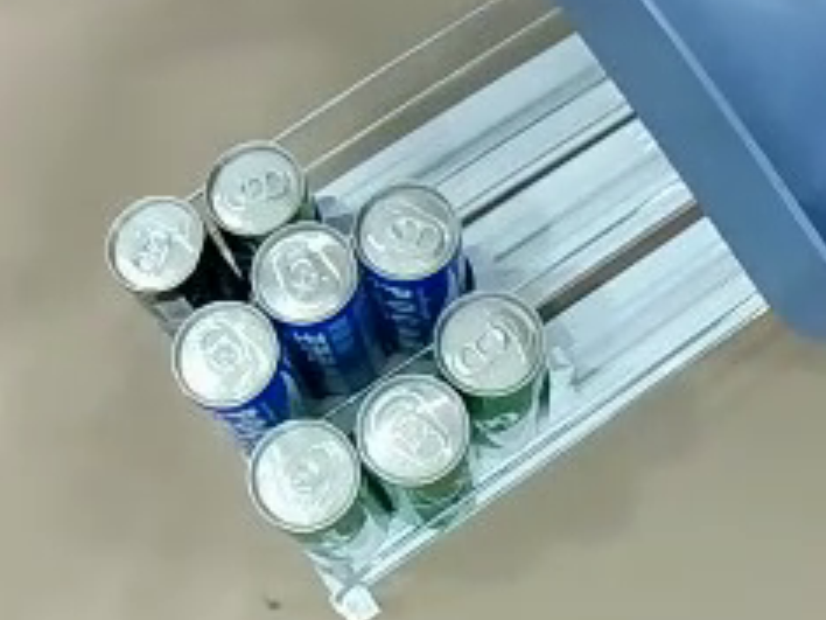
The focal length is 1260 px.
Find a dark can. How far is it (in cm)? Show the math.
Position in the image: (407, 229)
Edges: (365, 279), (463, 254)
Apparent size = sqrt((463 - 365)^2 + (279 - 254)^2) = 101 px
Real size: about 4.8 cm
Distance from the camera = focal length * real size / apparent size = 1260 * 4.8 / 101 = 59.9 cm
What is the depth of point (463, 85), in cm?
77.5
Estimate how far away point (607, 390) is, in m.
0.710
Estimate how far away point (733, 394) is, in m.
0.715
